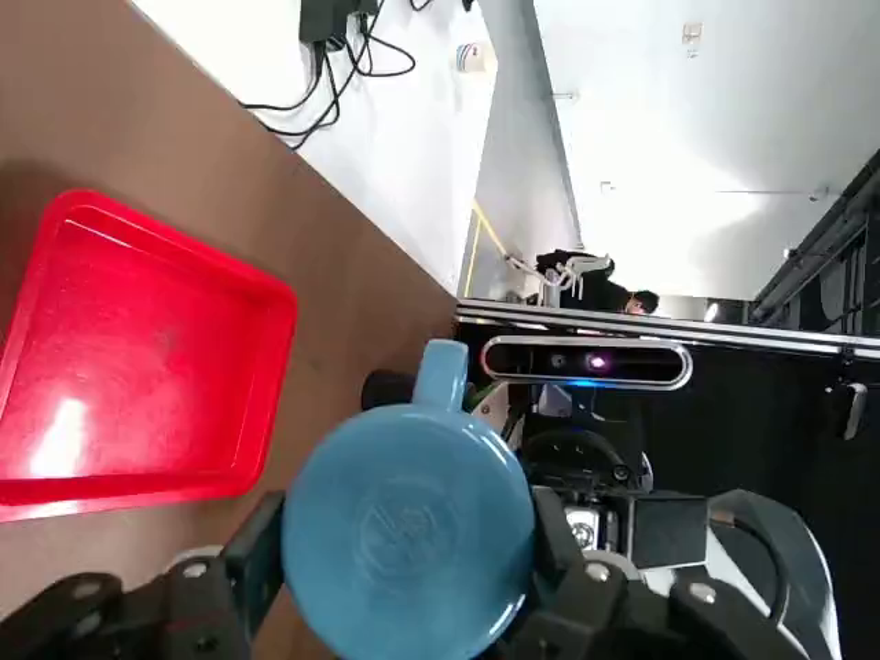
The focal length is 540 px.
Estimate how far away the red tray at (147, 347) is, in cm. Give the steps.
True size ~ 26.0 cm
Edge pixels: (110, 508), (173, 230)
Size in pixels = sqrt((173 - 110)**2 + (508 - 230)**2) = 285 px
Distance = focal length * true size / size in pixels = 540 * 26.0 / 285 = 49.3 cm
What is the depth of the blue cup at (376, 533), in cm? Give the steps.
True size ~ 6.3 cm
Edge pixels: (286, 574), (520, 468)
Size in pixels = sqrt((520 - 286)**2 + (574 - 468)**2) = 257 px
Distance = focal length * true size / size in pixels = 540 * 6.3 / 257 = 13.2 cm
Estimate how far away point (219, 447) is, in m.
0.637
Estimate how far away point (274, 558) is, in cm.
13.2
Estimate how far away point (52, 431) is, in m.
0.448
